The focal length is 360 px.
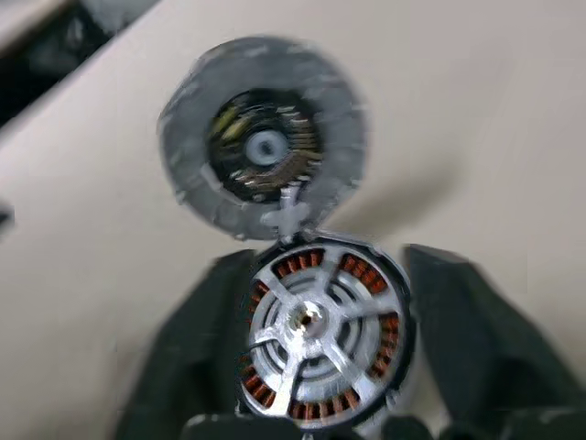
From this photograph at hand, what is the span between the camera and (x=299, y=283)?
13.2 centimetres

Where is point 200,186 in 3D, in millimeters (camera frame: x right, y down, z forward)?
(-34, -13, 139)

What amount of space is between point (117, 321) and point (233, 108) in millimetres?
138

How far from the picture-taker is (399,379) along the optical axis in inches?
4.52

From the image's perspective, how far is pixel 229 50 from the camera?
0.405 ft

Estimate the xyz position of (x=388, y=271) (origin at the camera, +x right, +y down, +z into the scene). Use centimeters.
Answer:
(3.5, 1.8, 12.8)

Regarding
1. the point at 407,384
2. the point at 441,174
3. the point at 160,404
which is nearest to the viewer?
the point at 160,404

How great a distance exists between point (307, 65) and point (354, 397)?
0.370 feet

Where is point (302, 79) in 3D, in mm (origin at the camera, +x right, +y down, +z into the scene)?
(5, -50, 127)

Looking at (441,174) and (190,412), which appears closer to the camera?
(190,412)

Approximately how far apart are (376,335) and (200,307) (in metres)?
0.069

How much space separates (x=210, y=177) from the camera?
13.9cm

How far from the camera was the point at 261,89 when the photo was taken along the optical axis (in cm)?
12.8

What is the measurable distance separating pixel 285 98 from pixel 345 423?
0.360ft

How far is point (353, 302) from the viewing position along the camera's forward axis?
0.124 m

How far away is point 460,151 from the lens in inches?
7.14

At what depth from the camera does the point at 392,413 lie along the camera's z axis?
109 millimetres

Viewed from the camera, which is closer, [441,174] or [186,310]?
[186,310]

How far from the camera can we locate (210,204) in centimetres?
14.0

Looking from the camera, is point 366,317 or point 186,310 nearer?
point 186,310

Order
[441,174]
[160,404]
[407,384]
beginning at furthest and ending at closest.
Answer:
[441,174], [407,384], [160,404]
